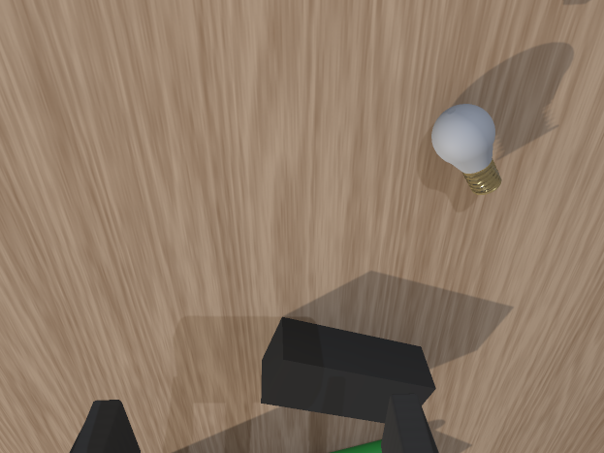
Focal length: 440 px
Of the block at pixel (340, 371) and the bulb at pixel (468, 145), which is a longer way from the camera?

the block

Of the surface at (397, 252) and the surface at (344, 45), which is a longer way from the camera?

the surface at (397, 252)

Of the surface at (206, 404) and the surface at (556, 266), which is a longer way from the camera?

the surface at (206, 404)

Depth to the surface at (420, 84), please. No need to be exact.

approx. 16 centimetres

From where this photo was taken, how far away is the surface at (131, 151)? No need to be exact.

approx. 17 centimetres

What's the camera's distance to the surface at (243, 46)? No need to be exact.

approx. 15 centimetres

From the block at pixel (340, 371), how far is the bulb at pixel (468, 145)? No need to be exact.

approx. 12 centimetres

